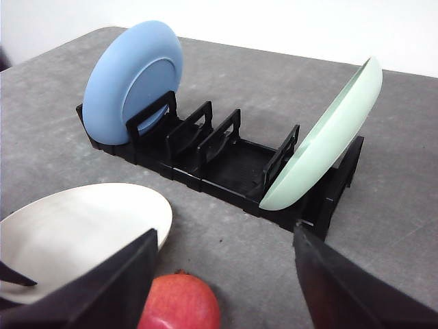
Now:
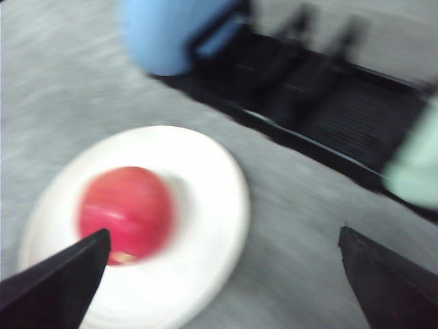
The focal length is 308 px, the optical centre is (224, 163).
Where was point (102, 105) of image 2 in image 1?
[55, 168]
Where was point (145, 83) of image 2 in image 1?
[93, 152]
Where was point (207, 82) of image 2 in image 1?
[143, 150]
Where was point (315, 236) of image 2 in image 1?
[218, 246]
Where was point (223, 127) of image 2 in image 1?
[155, 181]
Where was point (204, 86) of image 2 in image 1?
[141, 152]
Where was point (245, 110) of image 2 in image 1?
[171, 167]
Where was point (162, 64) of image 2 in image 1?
[109, 136]
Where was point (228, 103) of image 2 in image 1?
[159, 163]
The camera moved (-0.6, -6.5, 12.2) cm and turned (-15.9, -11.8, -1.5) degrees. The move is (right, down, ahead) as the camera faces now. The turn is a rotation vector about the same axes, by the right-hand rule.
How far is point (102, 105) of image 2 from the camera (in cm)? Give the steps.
Match in image 1: (55, 168)
Lens distortion: small
Corrected for the turn = (55, 168) rotated by (15.9, 11.8, 1.5) degrees = (127, 80)
Parallax in x = 127 - 102 = 25 px
Pixels from centre = 127 - 224 = -97 px
Depth = (focal length * move right - pixels from centre * move ahead) / parallax = (308 * (-0.6) - (-97) * 12.2) / 25 = (-184.8 - (-1183.4)) / 25 = 998.6 / 25 = 39.9 cm
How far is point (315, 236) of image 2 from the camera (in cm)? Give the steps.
Match in image 1: (218, 246)
Lens distortion: small
Corrected for the turn = (218, 246) rotated by (15.9, 11.8, 1.5) degrees = (281, 160)
Parallax in y = 160 - 236 = -76 px
Pixels from centre = 160 - 163 = -3 px
Depth = (focal length * move down - pixels from centre * move ahead) / parallax = (308 * (-6.5) - (-3) * 12.2) / (-76) = (-2002 - (-36.6)) / (-76) = -1965.4 / (-76) = 25.9 cm
